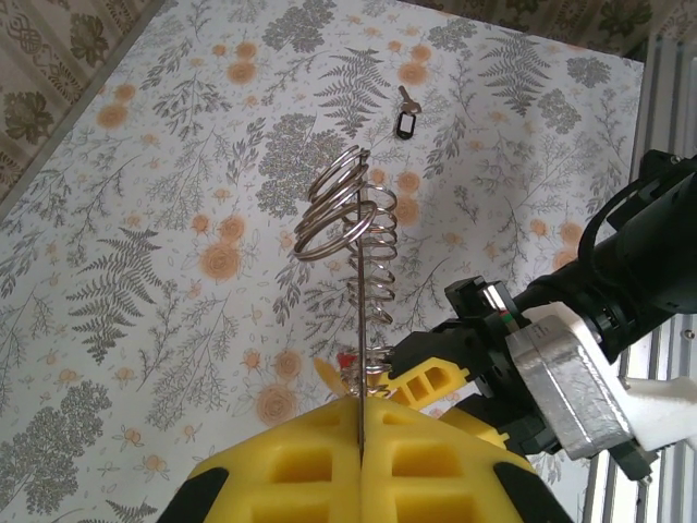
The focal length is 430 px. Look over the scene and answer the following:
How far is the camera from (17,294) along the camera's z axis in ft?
1.545

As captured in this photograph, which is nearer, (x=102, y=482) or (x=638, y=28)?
(x=102, y=482)

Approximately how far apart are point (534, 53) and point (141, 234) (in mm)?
586

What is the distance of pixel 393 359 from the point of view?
0.224 m

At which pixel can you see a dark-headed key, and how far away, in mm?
(406, 120), 556 mm

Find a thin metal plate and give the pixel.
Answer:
(362, 327)

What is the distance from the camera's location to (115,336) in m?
0.454

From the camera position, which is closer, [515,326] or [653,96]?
[515,326]

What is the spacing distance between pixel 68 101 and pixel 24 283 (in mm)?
269

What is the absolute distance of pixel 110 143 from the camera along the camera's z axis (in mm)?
546

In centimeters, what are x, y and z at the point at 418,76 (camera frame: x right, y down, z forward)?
(9.3, -25.8, 58.8)

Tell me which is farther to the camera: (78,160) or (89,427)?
(78,160)

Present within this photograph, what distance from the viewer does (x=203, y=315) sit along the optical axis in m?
0.463

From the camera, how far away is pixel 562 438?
14.8 cm

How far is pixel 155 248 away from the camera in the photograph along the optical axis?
19.35 inches

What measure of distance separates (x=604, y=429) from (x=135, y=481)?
16.55 inches

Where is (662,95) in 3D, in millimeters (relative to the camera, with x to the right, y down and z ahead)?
(427, -229, 577)

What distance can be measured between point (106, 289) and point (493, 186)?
471 mm

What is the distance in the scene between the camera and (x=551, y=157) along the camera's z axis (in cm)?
53.9
